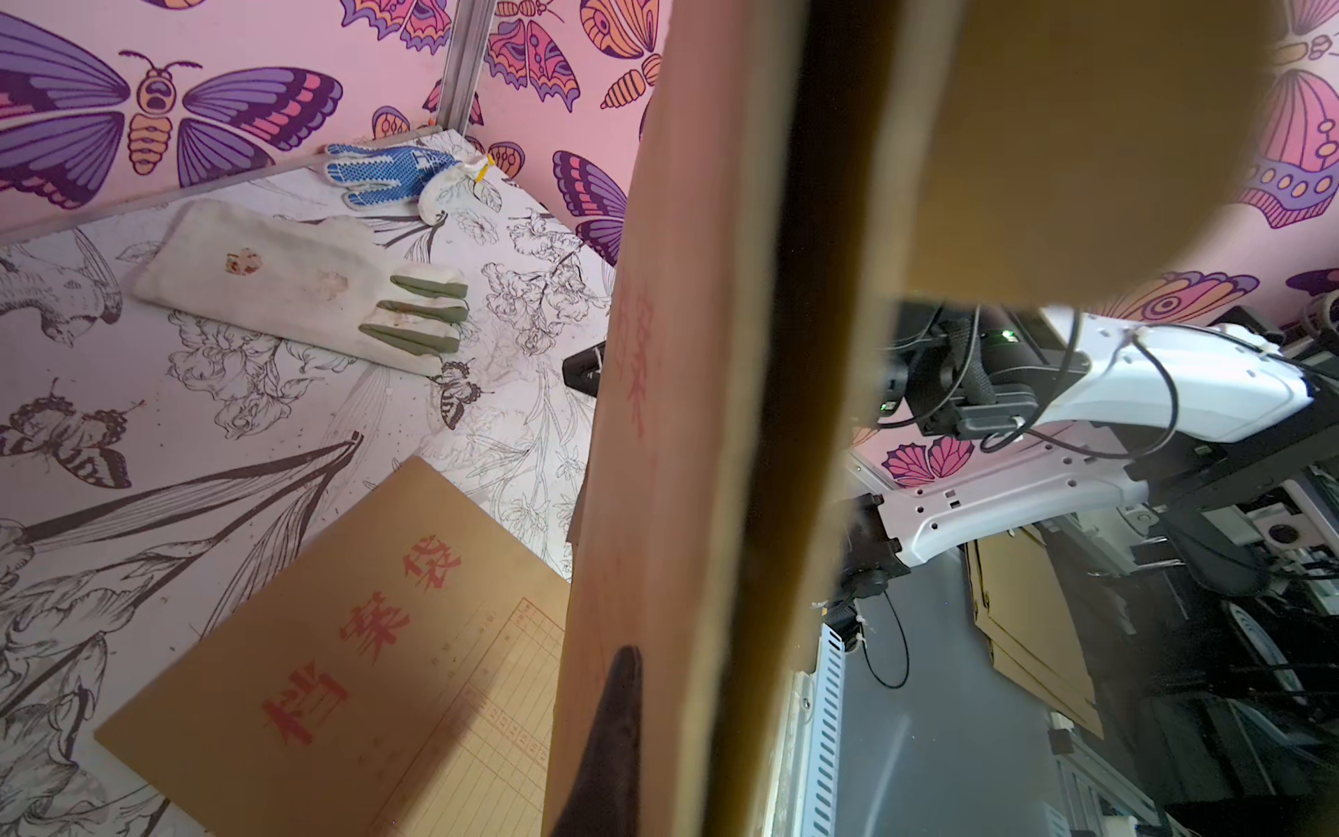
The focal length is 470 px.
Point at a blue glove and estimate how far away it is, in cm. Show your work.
Location: (383, 176)
Endpoints: (390, 202), (392, 147)
Span in pixels = sqrt((392 - 390)**2 + (202 - 147)**2) = 55 px
Physical span ~ 7.3 cm
Distance from the camera = focal length * physical span / span in pixels = 470 * 7.3 / 55 = 62.4 cm
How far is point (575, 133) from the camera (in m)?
0.714
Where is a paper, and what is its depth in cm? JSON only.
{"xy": [360, 707], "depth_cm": 32.7}
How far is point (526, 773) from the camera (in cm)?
35.6
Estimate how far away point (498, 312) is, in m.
0.585
